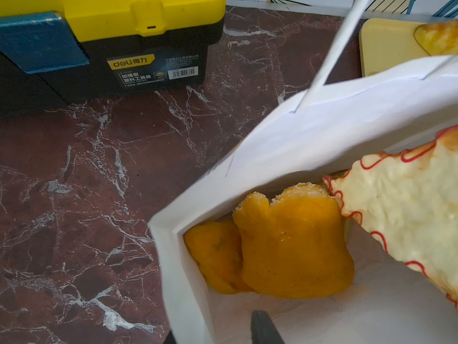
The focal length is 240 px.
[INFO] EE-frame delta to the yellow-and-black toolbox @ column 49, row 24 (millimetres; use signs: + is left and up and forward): +146, +113, +174
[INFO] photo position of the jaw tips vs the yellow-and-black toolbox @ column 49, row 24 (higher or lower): lower
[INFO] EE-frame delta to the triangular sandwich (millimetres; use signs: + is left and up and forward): -101, +31, +25
